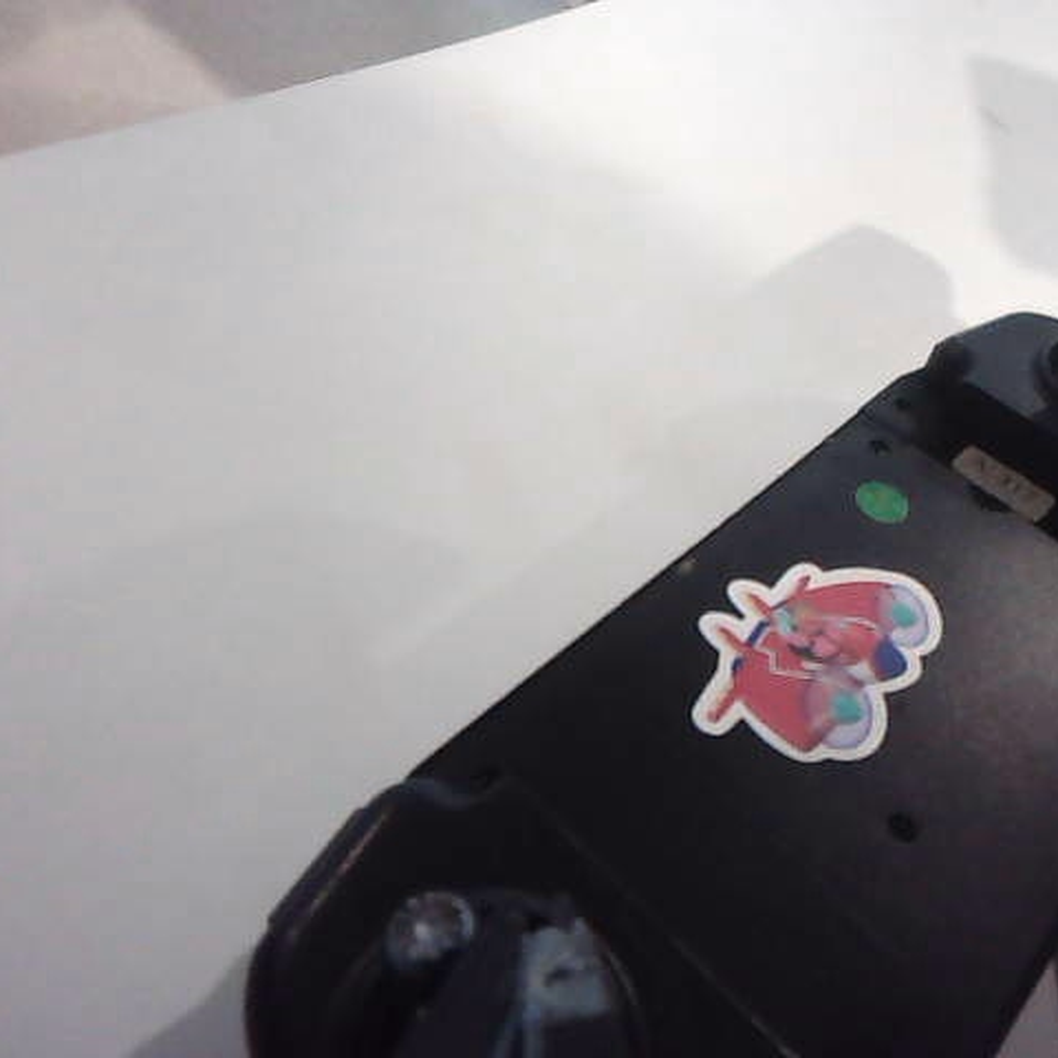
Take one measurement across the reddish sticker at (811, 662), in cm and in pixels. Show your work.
True size ≈ 3.5 cm
Opposite edges: (719, 656), (921, 671)
Size in the image = √((921 − 719)² + (671 − 656)²) = 203 px
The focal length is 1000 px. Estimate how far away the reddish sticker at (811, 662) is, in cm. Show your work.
Distance from the camera = focal length × true size / size in the image = 1000 × 3.5 / 203 = 17.2 cm
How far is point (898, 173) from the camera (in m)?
0.312
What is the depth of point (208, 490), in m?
0.186
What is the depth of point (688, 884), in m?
0.134
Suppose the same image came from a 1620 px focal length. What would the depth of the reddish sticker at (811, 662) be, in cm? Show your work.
Distance from the camera = focal length × true size / size in the image = 1620 × 3.5 / 203 = 27.9 cm
